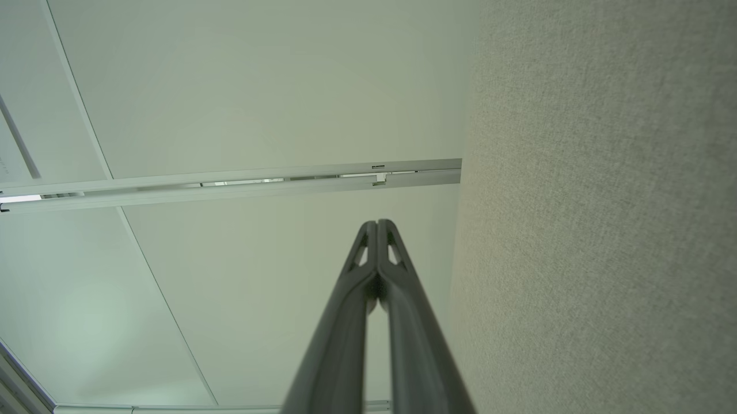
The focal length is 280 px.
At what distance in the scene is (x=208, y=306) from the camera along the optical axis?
693 mm

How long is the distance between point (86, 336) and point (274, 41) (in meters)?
0.928

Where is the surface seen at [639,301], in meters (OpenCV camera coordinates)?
(0.125, 0.044, 0.127)

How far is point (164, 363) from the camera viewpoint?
2.595ft

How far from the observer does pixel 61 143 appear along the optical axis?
1.721ft

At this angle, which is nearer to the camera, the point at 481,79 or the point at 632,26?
the point at 632,26

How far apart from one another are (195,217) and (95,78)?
295mm

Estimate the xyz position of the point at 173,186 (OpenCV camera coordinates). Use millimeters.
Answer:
(-412, -42, 588)

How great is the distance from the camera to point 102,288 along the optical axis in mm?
671

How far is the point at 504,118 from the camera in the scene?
0.226m

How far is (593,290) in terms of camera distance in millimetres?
152

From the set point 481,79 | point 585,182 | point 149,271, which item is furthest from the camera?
point 149,271

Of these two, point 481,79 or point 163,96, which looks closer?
point 481,79

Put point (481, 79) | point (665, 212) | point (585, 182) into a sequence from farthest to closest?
1. point (481, 79)
2. point (585, 182)
3. point (665, 212)

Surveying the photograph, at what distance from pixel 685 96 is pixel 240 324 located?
2.763 feet

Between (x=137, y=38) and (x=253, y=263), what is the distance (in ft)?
1.501

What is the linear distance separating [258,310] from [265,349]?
0.142 metres

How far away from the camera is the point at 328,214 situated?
63.0cm

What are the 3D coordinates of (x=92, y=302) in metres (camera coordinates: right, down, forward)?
(-0.706, 0.247, 0.690)

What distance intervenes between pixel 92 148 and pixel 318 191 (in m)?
0.441

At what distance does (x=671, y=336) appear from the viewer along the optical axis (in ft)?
0.375

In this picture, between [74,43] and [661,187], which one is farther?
[74,43]

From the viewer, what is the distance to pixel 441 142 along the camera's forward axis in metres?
0.565
